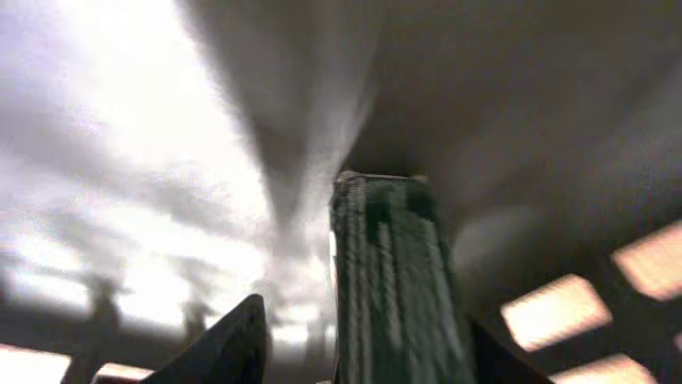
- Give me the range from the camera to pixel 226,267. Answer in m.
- The depth is 0.121 m.
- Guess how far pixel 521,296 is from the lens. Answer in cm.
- 11.1 cm.
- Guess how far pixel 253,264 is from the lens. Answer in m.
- Its depth is about 0.120 m.
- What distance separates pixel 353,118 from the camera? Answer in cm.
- It's 8.0 cm away.
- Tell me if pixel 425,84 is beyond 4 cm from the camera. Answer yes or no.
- Yes
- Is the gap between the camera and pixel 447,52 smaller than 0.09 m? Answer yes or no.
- Yes
